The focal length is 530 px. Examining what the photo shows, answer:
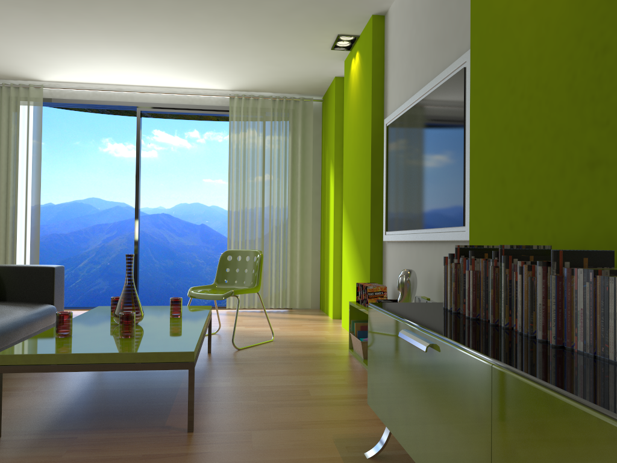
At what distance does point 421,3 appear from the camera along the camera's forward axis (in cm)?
340

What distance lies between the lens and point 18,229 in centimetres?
607

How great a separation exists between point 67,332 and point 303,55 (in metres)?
3.56

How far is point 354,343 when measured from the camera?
3.92 meters

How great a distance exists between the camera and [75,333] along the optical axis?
8.96 feet

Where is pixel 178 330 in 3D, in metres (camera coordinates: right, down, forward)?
(-0.69, 0.53, 2.84)

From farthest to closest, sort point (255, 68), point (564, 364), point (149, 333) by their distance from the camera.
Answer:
point (255, 68) > point (149, 333) > point (564, 364)

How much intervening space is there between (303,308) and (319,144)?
80.8 inches

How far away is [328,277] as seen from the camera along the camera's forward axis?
6.09m

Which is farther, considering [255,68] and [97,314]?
[255,68]

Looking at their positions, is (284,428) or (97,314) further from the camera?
(97,314)

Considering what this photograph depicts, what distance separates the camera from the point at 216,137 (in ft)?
41.5

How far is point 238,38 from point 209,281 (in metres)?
8.50

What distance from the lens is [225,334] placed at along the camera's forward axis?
475 centimetres

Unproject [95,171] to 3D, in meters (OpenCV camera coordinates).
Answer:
(-4.78, -1.35, 12.00)

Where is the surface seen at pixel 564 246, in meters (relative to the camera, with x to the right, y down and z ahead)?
(0.82, 0.05, 1.71)

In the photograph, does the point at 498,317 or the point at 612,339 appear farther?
the point at 498,317

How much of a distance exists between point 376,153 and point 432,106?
1.14 m

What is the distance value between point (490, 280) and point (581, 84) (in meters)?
0.67

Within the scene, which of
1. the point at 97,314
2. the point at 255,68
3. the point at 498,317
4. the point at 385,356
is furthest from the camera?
the point at 255,68

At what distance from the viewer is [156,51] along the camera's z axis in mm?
5119

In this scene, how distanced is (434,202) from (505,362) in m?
2.01

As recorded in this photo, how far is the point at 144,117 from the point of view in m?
12.4
